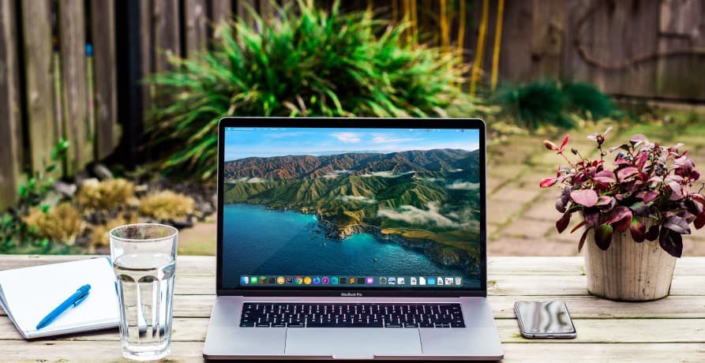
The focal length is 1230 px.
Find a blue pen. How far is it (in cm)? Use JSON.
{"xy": [66, 305], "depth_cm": 155.9}
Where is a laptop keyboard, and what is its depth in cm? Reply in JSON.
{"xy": [350, 315], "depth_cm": 154.1}
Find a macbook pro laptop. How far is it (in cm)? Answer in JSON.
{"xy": [352, 241], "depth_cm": 159.0}
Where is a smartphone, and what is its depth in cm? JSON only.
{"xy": [544, 319], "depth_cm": 156.1}
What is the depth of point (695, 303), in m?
1.63
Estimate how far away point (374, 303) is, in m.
1.57
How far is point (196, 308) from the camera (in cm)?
161.1
